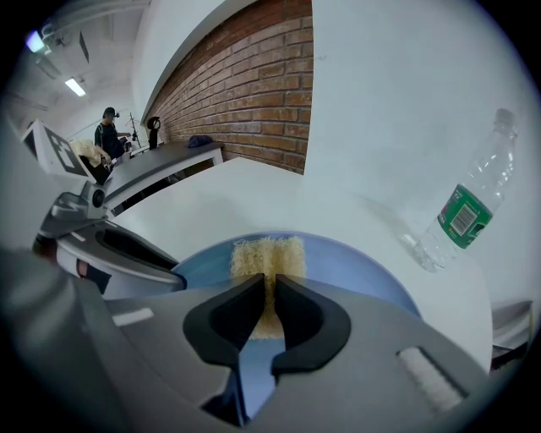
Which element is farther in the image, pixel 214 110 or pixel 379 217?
pixel 214 110

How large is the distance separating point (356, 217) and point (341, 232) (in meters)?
0.05

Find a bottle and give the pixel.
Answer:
(468,208)

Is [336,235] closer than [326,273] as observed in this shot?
No

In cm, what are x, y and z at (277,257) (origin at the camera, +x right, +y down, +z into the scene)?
(0.7, 4.6, 12.6)

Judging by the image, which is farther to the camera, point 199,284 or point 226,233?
point 226,233

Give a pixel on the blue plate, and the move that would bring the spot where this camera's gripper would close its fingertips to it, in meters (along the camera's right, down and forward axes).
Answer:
(363, 271), offset (0.097, 0.004, -0.005)

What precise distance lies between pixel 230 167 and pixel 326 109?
11.61 inches

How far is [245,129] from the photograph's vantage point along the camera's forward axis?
0.58m

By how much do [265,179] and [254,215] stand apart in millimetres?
125

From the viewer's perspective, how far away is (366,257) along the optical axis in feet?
0.34

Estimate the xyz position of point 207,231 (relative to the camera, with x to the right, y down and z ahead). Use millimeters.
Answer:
(-98, 29, 185)

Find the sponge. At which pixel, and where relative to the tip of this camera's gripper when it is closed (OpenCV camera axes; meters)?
(265, 258), offset (0.002, -0.005, 0.021)

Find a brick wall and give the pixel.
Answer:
(245,84)

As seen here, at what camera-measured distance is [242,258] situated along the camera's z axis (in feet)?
0.43

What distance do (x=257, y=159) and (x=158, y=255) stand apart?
2.085 feet

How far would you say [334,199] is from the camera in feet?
0.78

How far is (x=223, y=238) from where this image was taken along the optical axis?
175 millimetres

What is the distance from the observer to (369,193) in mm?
226

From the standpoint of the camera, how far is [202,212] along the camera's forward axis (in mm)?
217

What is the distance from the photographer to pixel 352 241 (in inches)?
6.45
